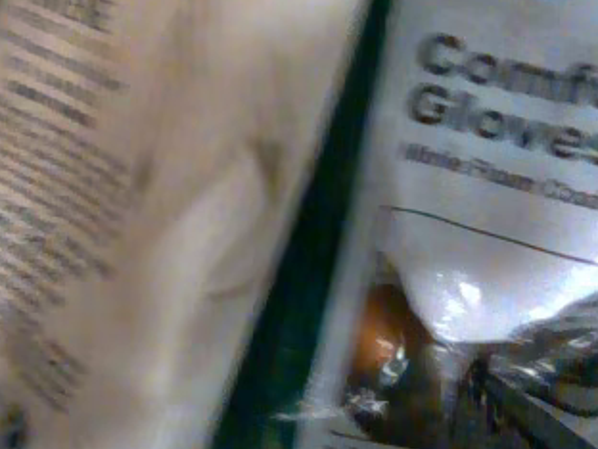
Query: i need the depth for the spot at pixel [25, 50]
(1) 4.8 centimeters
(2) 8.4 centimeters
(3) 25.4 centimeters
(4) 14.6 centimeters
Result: 2
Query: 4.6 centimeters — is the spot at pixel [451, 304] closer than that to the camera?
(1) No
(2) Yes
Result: 1
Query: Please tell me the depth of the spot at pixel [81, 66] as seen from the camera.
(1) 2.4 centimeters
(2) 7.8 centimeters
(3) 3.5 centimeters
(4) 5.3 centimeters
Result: 2
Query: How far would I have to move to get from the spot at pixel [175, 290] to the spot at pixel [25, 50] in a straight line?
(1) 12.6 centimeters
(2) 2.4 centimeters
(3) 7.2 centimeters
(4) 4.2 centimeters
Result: 4
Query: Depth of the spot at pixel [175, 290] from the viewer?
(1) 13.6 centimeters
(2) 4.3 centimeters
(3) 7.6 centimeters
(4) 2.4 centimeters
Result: 3
